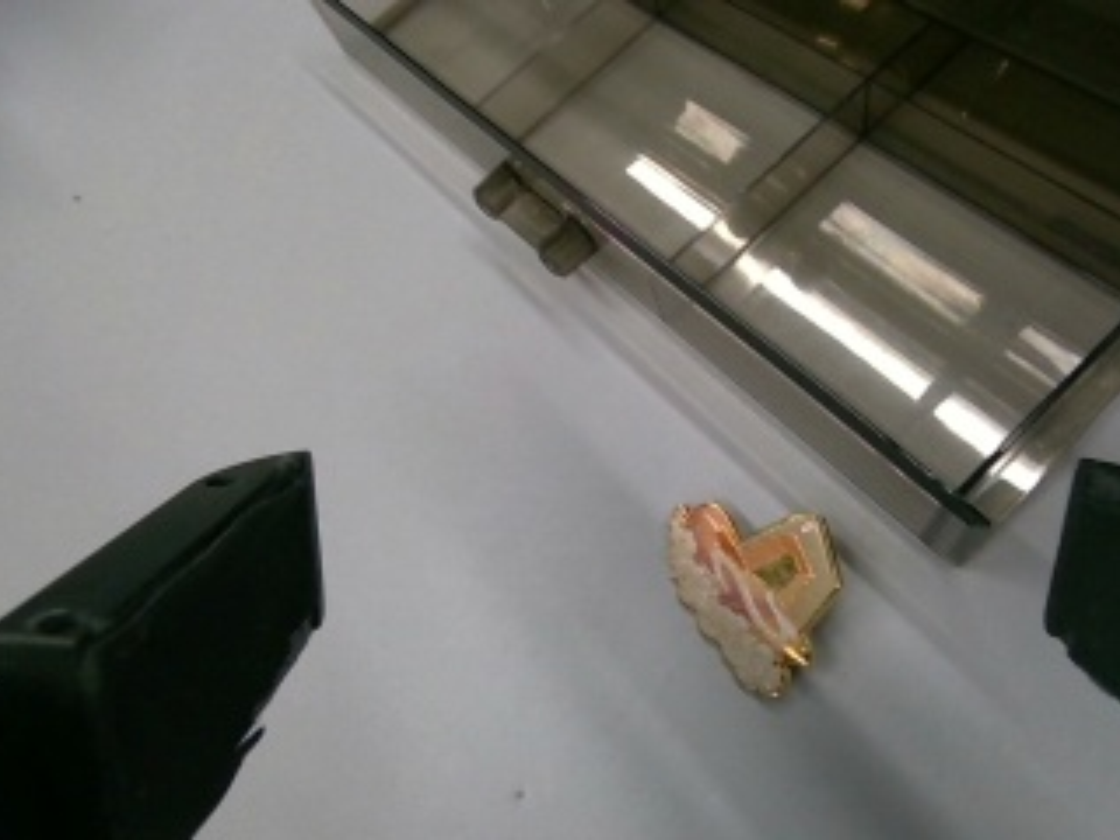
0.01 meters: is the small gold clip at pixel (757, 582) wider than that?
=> Yes.
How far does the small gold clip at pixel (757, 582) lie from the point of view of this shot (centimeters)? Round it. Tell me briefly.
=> The range from the camera to the small gold clip at pixel (757, 582) is 14 centimeters.
